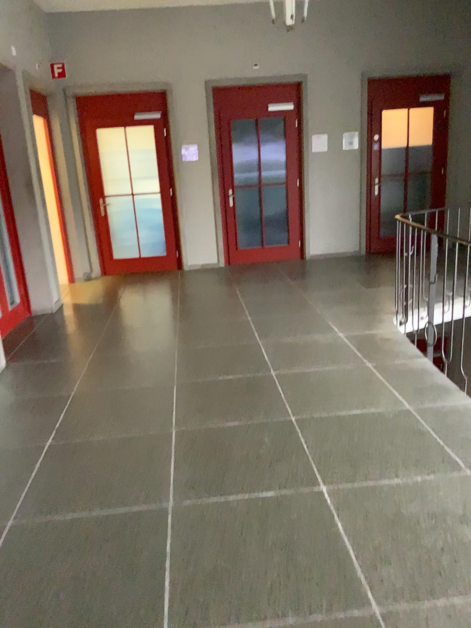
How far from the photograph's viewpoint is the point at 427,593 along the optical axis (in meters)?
1.76

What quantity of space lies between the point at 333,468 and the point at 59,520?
1261mm

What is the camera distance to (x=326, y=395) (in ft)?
10.8

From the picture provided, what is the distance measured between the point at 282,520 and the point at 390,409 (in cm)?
119

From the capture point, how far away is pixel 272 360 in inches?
153

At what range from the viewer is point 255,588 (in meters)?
1.81

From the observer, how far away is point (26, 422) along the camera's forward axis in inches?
124

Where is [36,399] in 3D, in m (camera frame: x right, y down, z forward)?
(-1.31, 0.62, 3.46)

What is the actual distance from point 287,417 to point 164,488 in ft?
2.96

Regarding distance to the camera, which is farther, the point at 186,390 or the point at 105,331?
the point at 105,331

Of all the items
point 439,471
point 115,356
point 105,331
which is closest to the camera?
point 439,471

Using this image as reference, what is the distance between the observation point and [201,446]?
2758 mm

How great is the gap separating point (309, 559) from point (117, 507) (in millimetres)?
868

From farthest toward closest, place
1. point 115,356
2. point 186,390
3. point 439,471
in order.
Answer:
point 115,356 > point 186,390 > point 439,471

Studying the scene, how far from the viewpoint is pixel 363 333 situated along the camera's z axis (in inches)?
172

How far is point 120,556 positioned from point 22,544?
429 millimetres

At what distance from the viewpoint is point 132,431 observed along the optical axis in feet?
9.68

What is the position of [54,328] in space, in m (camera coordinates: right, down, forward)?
(-1.72, 0.21, 4.97)

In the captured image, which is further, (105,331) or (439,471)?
(105,331)

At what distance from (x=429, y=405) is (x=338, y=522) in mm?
1257

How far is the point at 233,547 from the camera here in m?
2.01

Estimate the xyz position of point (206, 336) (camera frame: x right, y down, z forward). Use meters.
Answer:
(-0.25, 0.25, 4.49)
